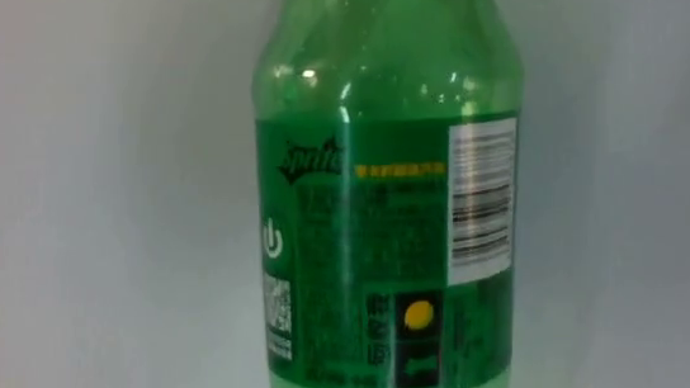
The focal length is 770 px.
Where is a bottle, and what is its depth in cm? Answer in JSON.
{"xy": [388, 80], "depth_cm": 15.5}
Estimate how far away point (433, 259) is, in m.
0.160
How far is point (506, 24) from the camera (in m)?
0.203
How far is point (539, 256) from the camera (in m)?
0.217
